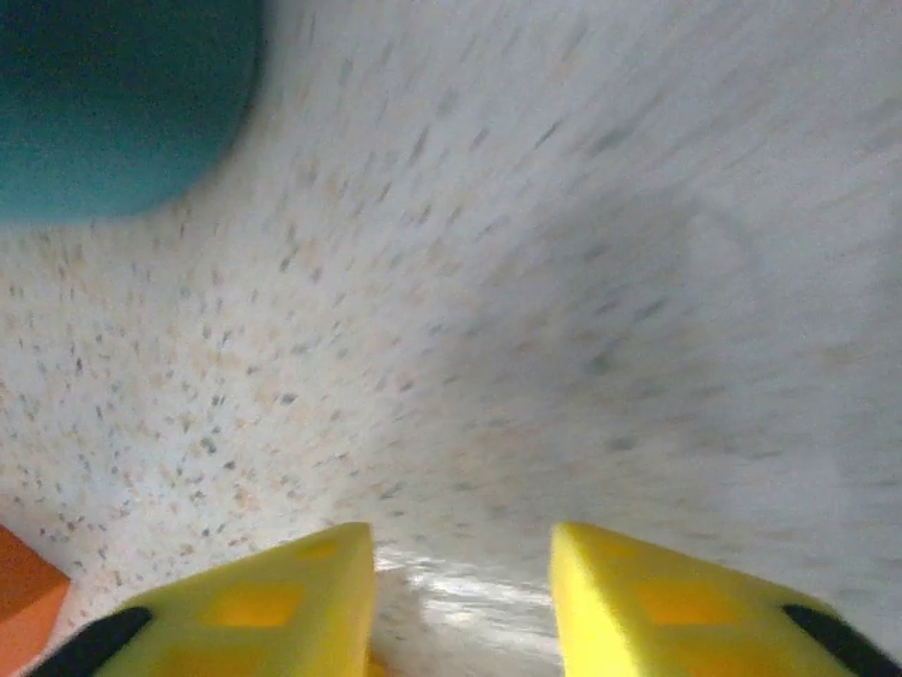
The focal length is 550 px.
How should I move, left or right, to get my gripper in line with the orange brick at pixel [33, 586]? Left
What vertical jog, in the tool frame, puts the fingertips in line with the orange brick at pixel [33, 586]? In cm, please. Down: 6.1 cm
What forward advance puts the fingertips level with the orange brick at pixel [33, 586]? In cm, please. 4.2 cm
